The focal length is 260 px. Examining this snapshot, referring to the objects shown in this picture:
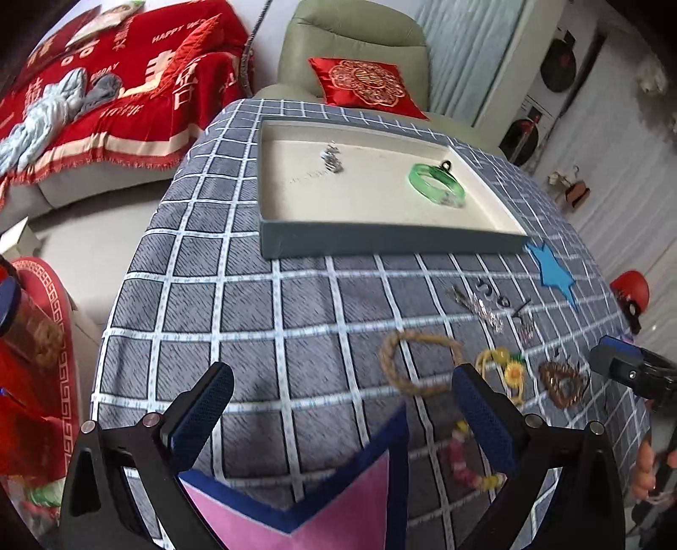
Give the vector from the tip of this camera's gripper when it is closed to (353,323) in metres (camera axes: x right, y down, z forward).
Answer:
(0.008, -0.013, 0.036)

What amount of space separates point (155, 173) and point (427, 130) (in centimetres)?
94.8

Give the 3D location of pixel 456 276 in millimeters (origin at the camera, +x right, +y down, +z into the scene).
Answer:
(101, -11, 215)

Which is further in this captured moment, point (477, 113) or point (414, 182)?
point (477, 113)

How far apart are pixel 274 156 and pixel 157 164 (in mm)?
761

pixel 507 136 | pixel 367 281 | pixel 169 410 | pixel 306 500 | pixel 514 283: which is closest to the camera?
pixel 169 410

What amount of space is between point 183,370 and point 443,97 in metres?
1.572

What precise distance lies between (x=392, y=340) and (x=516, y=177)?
1.987 ft

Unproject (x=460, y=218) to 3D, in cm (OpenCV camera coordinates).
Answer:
(13.8, -8.3, 27.4)

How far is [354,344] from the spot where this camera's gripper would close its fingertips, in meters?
0.029

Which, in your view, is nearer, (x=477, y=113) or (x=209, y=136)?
(x=209, y=136)

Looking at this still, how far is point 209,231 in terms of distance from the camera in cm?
18.6

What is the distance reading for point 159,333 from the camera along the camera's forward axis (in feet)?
0.431

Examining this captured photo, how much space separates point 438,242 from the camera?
208mm

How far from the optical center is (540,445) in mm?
49

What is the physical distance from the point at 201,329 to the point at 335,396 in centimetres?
8.9

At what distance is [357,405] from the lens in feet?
0.446

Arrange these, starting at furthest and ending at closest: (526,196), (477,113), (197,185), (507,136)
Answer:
(507,136), (477,113), (526,196), (197,185)

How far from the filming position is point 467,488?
112 mm

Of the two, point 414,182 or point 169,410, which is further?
point 414,182

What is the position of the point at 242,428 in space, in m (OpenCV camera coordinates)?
(-0.052, 0.073, 0.116)

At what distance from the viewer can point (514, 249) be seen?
0.839 ft

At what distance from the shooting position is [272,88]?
643 millimetres

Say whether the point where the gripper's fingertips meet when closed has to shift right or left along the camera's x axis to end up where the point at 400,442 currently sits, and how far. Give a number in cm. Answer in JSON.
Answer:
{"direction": "right", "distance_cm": 3.4}

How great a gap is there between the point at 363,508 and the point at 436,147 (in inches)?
17.40

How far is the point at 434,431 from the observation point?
0.437ft

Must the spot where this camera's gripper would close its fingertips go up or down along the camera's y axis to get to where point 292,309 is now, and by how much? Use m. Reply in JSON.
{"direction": "up", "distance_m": 0.022}
